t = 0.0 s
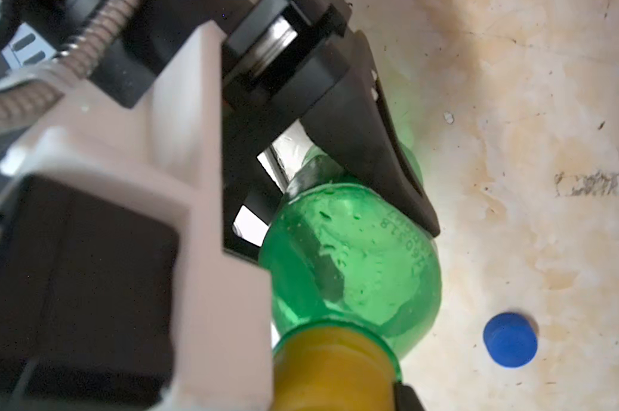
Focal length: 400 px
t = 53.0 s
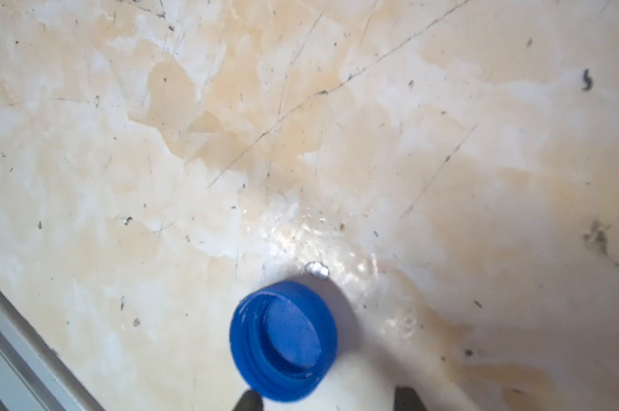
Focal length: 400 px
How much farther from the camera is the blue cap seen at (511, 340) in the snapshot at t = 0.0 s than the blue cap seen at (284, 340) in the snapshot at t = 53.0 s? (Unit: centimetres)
13.7 cm.
